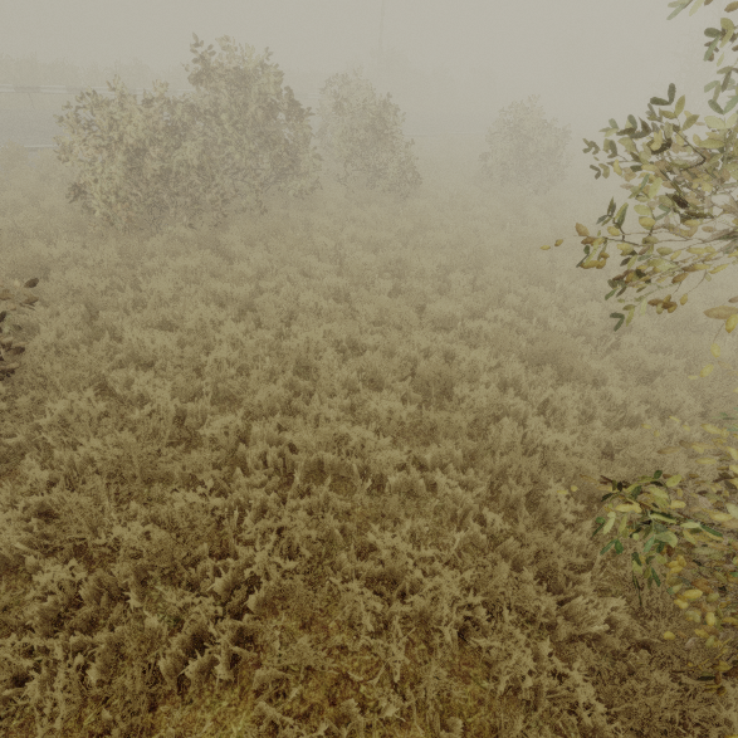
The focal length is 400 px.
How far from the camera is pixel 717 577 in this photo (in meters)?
2.52

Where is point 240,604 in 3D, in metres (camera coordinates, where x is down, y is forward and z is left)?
(2.16, 3.60, 1.18)

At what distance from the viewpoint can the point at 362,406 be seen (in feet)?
18.0

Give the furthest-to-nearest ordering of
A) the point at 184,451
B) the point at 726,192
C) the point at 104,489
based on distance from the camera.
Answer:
the point at 184,451, the point at 104,489, the point at 726,192

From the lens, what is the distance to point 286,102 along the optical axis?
10162 mm

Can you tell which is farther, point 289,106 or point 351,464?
point 289,106

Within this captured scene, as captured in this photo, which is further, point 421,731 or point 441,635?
point 441,635

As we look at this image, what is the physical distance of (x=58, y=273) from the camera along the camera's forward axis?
715 cm

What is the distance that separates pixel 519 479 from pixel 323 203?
384 inches

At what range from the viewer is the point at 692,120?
7.98 ft

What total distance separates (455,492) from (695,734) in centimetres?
258

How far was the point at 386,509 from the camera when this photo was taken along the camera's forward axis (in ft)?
14.6

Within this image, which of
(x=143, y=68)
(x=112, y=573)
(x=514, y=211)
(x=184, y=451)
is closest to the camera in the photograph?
(x=112, y=573)

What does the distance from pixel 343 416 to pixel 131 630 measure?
125 inches

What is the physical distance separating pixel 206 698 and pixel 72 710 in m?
0.95

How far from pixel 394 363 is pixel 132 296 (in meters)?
4.82

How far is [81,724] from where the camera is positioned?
2896 millimetres

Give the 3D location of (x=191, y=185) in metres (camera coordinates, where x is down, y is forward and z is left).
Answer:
(-4.47, 9.83, 4.34)

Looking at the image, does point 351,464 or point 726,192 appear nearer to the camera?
point 726,192

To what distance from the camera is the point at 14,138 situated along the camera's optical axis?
1376 centimetres
